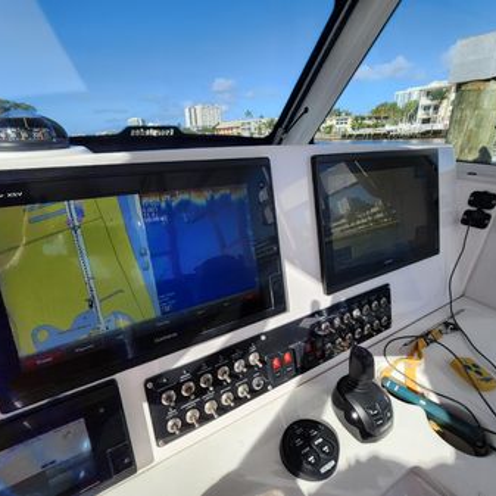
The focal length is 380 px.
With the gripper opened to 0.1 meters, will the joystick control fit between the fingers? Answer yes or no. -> Yes.
